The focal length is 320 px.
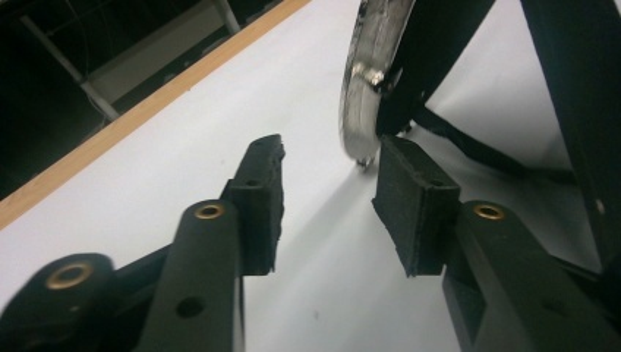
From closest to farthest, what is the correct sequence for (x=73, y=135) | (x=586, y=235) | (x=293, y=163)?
(x=586, y=235), (x=293, y=163), (x=73, y=135)

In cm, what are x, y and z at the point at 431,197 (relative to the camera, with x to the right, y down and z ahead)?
(2.9, 0.5, 7.7)

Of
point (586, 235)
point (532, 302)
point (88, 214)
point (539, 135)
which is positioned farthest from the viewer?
point (88, 214)

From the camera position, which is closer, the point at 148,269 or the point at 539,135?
the point at 148,269

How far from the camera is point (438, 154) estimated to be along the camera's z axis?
0.593 feet

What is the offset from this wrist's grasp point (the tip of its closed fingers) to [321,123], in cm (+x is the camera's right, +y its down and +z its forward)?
(0.3, -3.3, 12.2)

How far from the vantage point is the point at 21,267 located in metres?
0.221

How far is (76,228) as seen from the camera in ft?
0.765

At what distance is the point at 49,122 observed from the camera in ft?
4.329

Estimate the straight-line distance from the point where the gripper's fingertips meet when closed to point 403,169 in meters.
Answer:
0.029

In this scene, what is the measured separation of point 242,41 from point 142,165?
23.6 cm

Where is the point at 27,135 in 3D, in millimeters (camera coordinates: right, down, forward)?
(-1136, -162, 1263)

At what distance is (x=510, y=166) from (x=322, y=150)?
107mm

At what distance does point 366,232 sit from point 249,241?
9.1 centimetres

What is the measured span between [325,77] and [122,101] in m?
1.552

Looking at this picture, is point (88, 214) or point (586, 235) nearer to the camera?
point (586, 235)

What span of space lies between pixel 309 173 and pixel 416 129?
72 millimetres

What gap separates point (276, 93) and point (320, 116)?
6.1cm

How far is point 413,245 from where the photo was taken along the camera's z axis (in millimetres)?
83

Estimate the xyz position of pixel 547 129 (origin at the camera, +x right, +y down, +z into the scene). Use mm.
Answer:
(128, -25, 171)

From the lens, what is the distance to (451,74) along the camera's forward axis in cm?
22.5

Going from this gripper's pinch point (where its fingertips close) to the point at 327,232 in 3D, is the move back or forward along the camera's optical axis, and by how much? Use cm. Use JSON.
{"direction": "forward", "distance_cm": 6.1}

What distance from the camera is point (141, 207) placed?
8.92 inches

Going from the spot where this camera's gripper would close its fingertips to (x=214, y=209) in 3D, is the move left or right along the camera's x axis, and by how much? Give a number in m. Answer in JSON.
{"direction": "left", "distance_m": 0.028}

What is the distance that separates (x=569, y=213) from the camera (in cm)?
13.9

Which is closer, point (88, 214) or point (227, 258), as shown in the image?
point (227, 258)

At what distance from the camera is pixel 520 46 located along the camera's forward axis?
0.733ft
